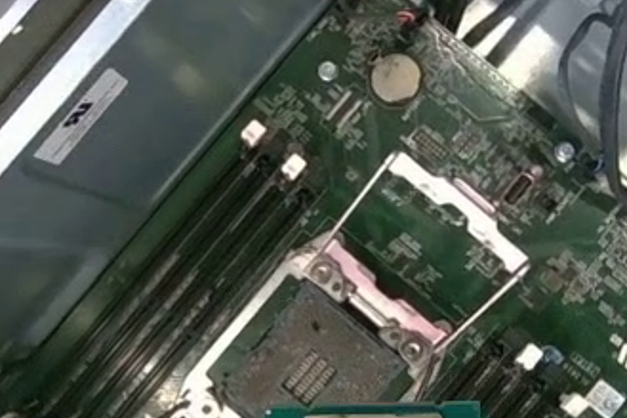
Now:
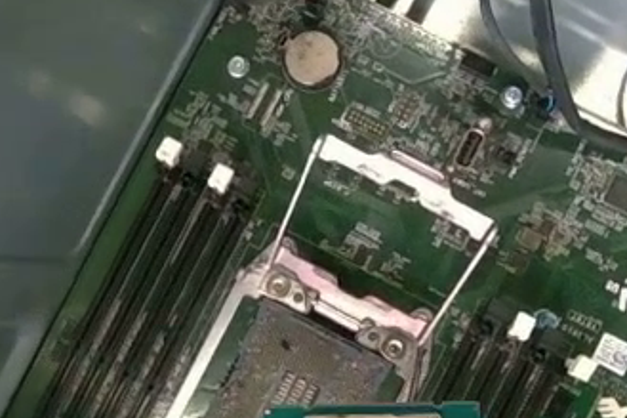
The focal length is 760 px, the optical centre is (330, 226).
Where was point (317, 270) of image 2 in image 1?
[360, 266]
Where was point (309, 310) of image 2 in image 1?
[344, 300]
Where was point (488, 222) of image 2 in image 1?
[523, 258]
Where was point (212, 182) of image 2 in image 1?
[285, 168]
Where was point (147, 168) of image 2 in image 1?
[228, 143]
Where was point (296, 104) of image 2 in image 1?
[371, 115]
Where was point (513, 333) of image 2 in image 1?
[520, 360]
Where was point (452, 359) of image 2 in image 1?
[460, 372]
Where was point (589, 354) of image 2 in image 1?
[583, 394]
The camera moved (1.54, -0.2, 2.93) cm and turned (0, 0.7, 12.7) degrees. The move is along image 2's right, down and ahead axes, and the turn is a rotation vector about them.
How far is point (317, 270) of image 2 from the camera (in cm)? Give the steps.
Same point in image 1: (360, 266)
Lens distortion: small
Without the rotation = (360, 266) rotated by (0, -0.7, -12.7) degrees = (359, 259)
Disparity in x = 359 − 317 = 42 px
Pixels from centre = 359 − 330 = 29 px
Depth = (focal length × move right − pixels from centre × move ahead) ÷ disparity = (760 × 1.54 − 29 × 2.93) ÷ 42 = (1170.4 − 84.97) ÷ 42 = 1085.43 ÷ 42 = 25.8 cm
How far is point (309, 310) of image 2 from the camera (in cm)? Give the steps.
Same point in image 1: (344, 300)
Lens distortion: small
Without the rotation = (344, 300) rotated by (0, -0.7, -12.7) degrees = (351, 296)
Disparity in x = 351 − 309 = 42 px
Pixels from centre = 351 − 330 = 21 px
Depth = (focal length × move right − pixels from centre × move ahead) ÷ disparity = (760 × 1.54 − 21 × 2.93) ÷ 42 = (1170.4 − 61.53) ÷ 42 = 1108.87 ÷ 42 = 26.4 cm
